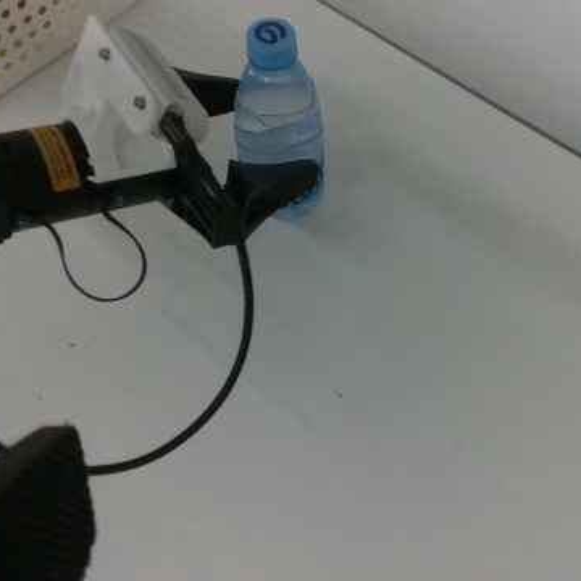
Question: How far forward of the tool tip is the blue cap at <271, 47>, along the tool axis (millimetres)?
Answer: 362 mm

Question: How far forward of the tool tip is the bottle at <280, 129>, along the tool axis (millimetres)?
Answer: 393 mm

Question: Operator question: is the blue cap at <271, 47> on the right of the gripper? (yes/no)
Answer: No

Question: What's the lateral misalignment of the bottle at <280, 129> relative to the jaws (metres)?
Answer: 0.048 m to the left

